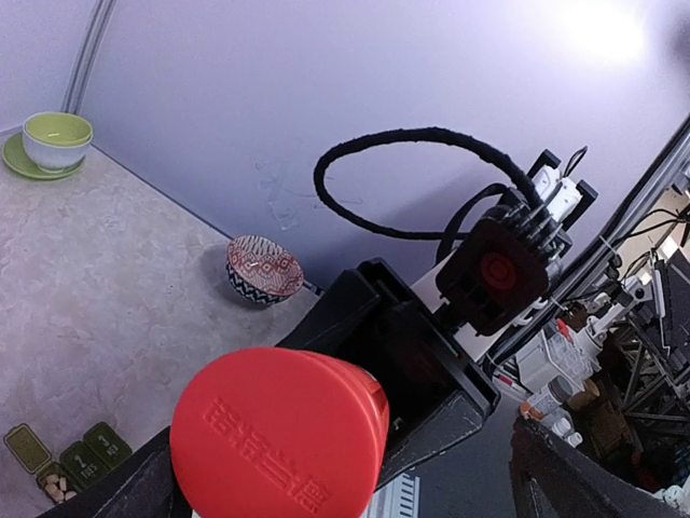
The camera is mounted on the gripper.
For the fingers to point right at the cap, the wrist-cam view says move up.
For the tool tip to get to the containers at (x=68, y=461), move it 22.3 centimetres to the left, 15.4 centimetres down and 6.3 centimetres forward.
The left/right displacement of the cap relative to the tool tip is 1.6 centimetres to the left.
